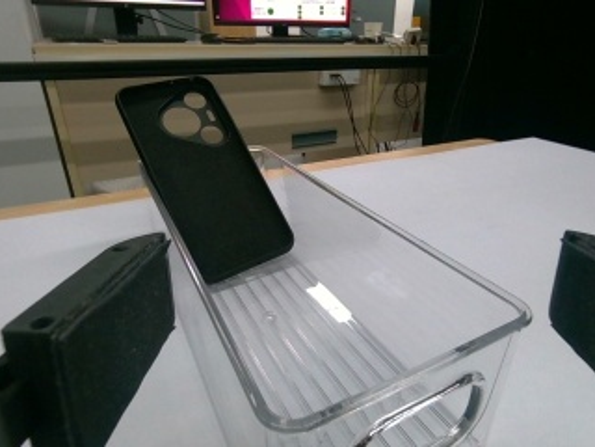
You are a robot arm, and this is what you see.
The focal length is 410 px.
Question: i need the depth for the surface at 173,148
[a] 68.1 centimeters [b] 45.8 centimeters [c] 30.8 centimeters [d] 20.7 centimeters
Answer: [c]

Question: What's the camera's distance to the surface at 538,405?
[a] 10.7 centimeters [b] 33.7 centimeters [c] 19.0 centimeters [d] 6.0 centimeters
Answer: [c]

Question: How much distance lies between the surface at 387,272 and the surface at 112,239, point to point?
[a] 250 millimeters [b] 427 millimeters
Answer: [a]

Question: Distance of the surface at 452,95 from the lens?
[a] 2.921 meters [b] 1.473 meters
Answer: [b]

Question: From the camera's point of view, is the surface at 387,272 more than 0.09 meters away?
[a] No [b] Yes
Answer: [b]

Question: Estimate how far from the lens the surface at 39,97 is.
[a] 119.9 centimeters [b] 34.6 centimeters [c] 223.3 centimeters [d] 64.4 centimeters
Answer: [a]

